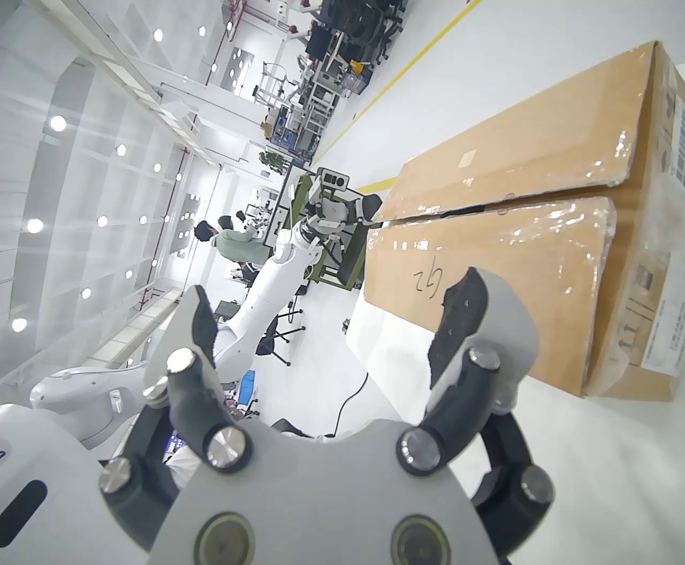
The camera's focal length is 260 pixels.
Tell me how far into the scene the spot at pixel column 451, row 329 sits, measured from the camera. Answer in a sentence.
From the look of it, the spot at pixel column 451, row 329 is 0.3 feet from the camera.

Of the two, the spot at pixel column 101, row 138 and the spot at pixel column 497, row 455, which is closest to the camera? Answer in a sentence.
In the depth comparison of the spot at pixel column 101, row 138 and the spot at pixel column 497, row 455, the closer one is the spot at pixel column 497, row 455.

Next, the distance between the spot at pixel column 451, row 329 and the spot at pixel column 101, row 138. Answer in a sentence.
Going straight from the spot at pixel column 451, row 329 to the spot at pixel column 101, row 138 covers 18.9 feet.

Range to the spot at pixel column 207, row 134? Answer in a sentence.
The distance from the camera to the spot at pixel column 207, row 134 comes out to 19.7 feet.

